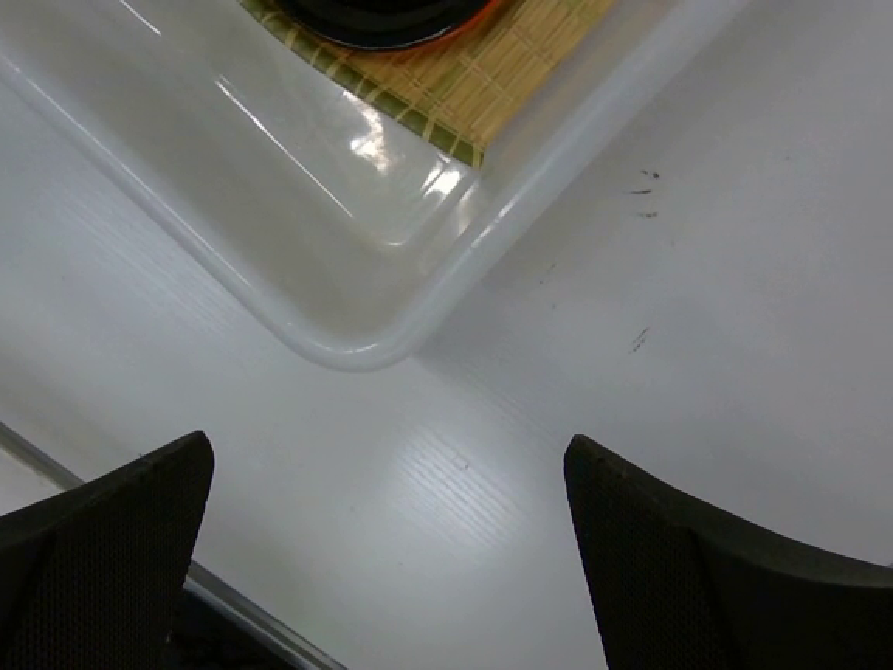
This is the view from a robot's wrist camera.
So is the tan woven-bamboo tray near (506, 72) left of the fingers, or right of them? Answer in a sentence.
For alignment with the tan woven-bamboo tray near (506, 72), the direction of travel is right.

How far in front of the tool tip does the tan woven-bamboo tray near (506, 72) sit along the tool axis, ignoring sideways offset? I need it in inches. Answer in a sentence.
The forward distance from the fingertips along the gripper's pointing direction to the tan woven-bamboo tray near (506, 72) is 9.3 inches.

